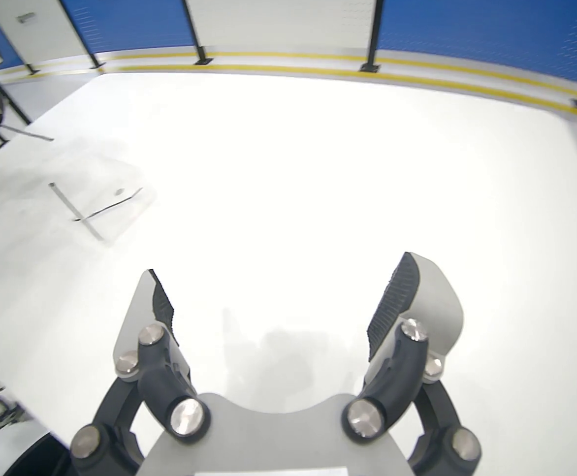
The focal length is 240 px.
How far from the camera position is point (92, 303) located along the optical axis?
0.735ft

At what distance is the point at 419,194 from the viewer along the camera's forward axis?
27.5cm

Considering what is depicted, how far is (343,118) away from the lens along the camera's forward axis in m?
0.368

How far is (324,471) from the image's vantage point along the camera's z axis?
0.161 ft

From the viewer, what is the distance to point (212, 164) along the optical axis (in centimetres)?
32.5

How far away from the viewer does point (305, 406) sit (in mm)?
172

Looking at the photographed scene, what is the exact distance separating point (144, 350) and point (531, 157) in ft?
1.485

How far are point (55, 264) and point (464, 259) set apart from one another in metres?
0.421

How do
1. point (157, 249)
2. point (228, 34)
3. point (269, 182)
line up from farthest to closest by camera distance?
1. point (228, 34)
2. point (269, 182)
3. point (157, 249)

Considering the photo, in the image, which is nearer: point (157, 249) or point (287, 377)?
point (287, 377)

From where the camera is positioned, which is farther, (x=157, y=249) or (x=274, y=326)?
(x=157, y=249)

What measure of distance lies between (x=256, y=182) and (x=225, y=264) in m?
0.116

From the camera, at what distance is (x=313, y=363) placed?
0.188 meters

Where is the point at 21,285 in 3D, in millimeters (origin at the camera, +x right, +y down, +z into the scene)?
(-281, 51, 238)

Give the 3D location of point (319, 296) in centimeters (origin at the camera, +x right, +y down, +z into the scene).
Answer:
(2.7, 5.1, 21.7)

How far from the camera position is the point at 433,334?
0.077 meters

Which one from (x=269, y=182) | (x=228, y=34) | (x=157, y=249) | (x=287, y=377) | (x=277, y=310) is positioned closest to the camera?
(x=287, y=377)

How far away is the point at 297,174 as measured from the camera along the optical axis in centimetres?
30.5

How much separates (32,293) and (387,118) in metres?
0.494

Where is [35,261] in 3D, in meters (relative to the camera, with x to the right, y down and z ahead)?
(-0.281, 0.026, 0.254)

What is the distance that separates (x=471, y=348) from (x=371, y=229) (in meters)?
0.132

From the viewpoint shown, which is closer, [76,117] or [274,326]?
[274,326]

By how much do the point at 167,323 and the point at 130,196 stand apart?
0.271 meters
